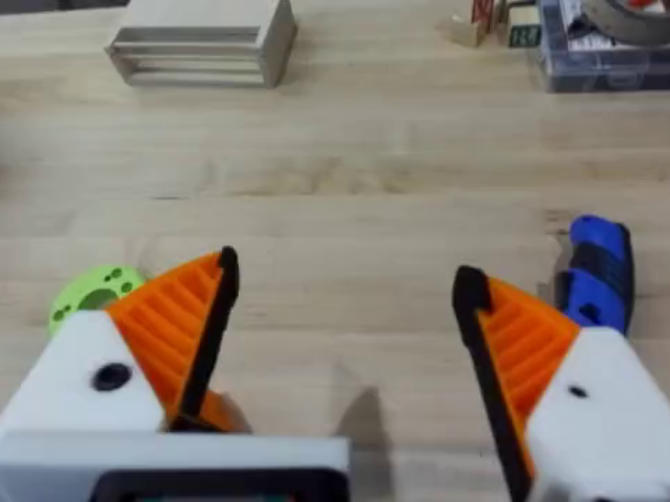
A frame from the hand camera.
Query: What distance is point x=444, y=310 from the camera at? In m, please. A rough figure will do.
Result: 0.41 metres.
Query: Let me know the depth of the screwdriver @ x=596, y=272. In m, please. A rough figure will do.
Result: 0.37 metres.
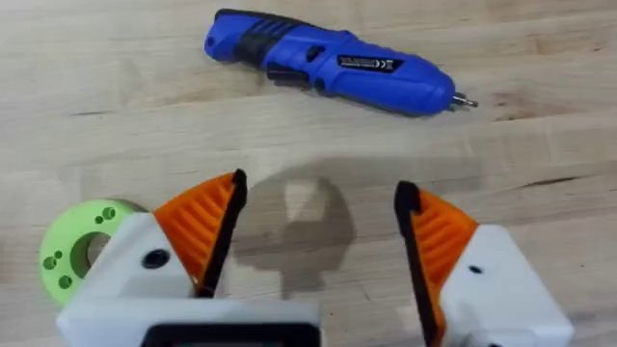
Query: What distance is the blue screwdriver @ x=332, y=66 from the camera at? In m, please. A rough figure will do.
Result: 0.27 metres.
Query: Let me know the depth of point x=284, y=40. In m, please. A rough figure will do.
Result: 0.28 metres.
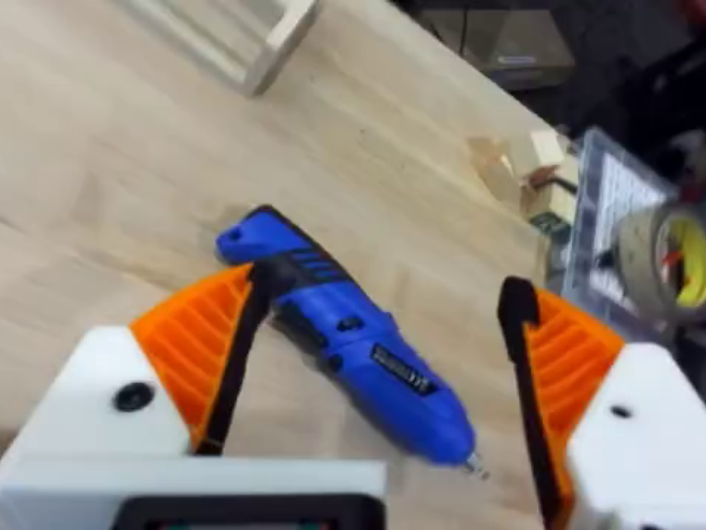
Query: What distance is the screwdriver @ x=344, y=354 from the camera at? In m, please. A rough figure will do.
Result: 0.32 metres.
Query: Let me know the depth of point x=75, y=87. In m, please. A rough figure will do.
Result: 0.32 metres.
